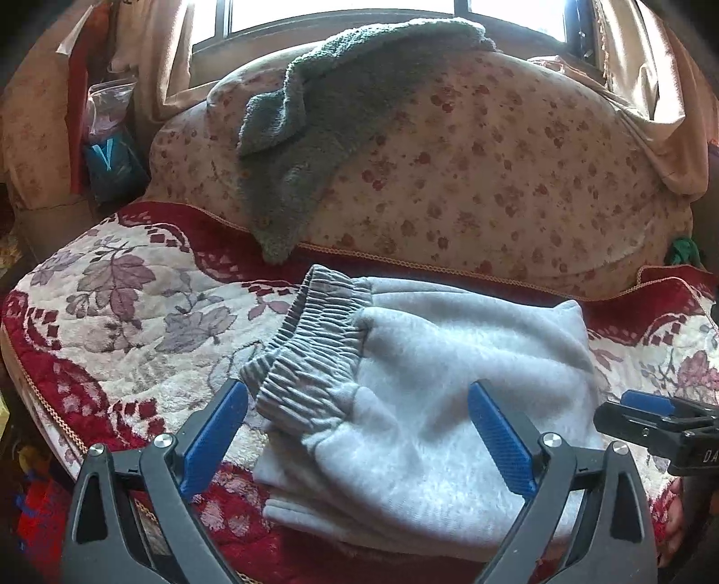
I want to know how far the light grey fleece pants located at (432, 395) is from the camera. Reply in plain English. 152 mm or so.
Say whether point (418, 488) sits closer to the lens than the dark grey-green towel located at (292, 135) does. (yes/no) yes
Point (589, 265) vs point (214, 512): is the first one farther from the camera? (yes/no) yes
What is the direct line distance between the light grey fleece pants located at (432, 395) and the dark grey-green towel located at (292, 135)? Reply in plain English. Straight line: 515 mm.
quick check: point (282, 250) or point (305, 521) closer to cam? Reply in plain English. Point (305, 521).
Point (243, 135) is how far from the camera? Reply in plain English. It's 442 mm away.
